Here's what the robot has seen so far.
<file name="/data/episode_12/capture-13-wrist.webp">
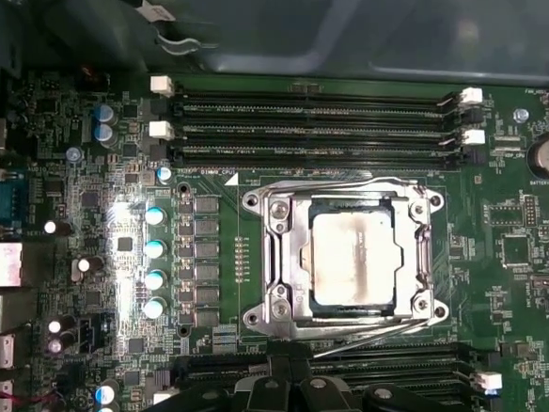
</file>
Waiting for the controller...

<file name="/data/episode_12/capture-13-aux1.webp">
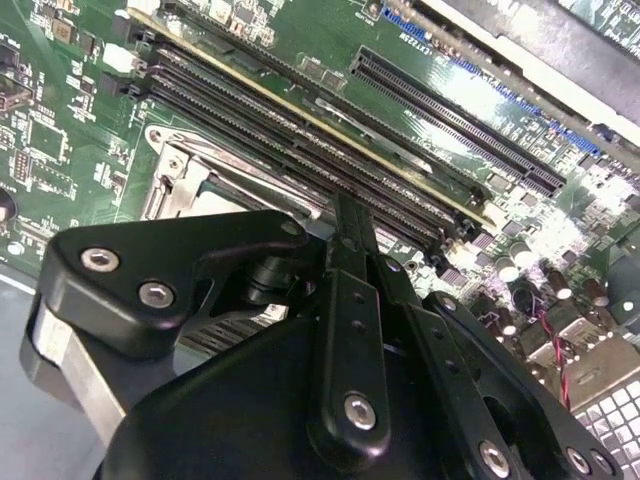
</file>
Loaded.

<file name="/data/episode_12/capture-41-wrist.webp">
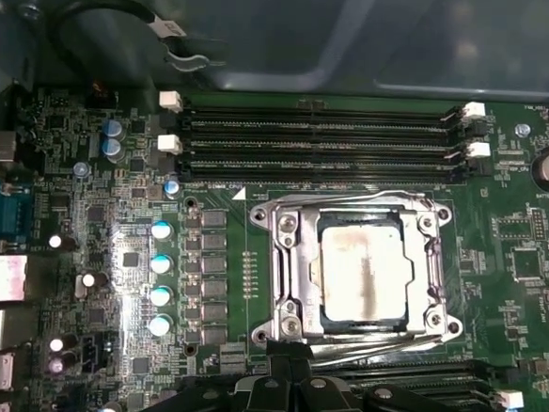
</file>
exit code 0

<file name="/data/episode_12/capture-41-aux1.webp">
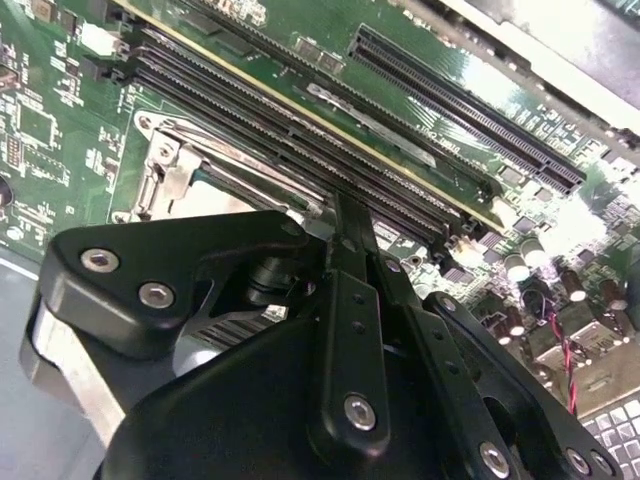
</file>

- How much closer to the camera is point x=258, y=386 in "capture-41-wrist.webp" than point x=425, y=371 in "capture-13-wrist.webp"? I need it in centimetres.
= 7.5
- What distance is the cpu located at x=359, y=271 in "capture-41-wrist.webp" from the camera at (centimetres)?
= 17.4
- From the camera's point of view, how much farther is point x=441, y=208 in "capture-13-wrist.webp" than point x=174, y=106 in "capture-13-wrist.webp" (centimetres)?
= 2.9
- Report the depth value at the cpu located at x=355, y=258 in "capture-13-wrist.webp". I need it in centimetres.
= 17.8
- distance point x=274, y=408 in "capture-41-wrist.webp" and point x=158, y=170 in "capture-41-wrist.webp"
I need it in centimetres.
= 12.0
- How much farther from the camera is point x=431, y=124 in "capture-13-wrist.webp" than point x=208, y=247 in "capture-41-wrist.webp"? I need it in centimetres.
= 2.8
